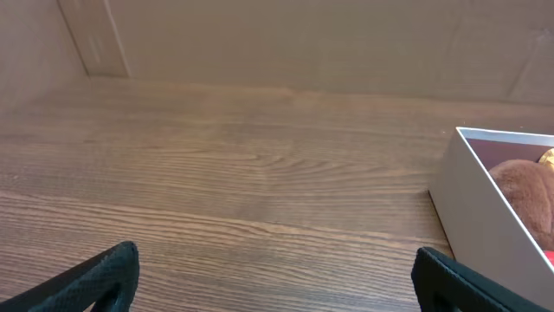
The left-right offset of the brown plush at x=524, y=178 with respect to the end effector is 22.2 centimetres right.
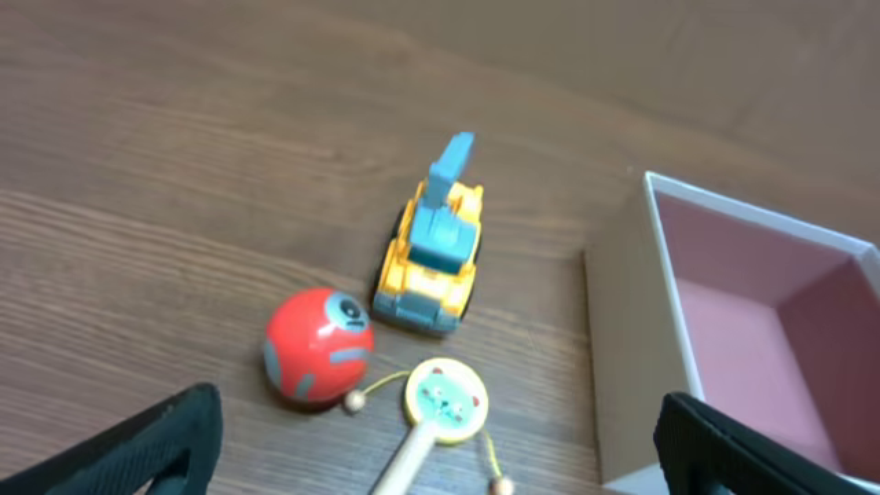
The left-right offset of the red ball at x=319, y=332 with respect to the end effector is 6.0 centimetres left.
